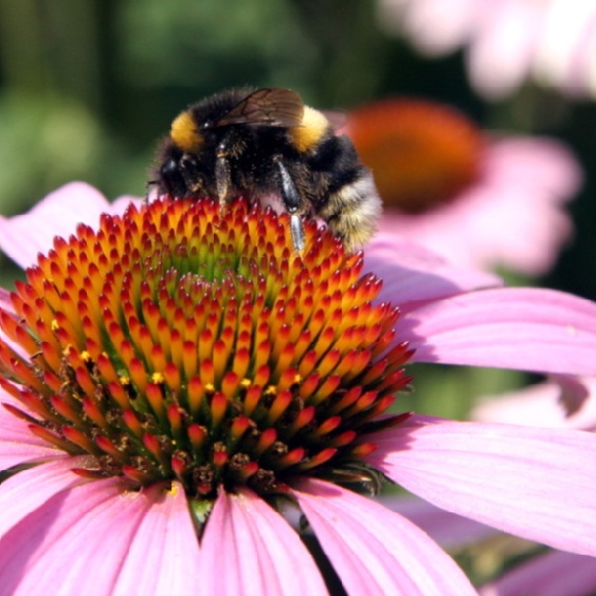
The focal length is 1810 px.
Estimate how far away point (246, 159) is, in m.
0.165
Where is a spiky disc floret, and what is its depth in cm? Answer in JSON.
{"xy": [202, 349], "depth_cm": 14.3}
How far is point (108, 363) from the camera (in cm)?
14.3
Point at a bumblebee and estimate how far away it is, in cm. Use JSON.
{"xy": [270, 162], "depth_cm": 16.5}
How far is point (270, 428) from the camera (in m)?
0.140
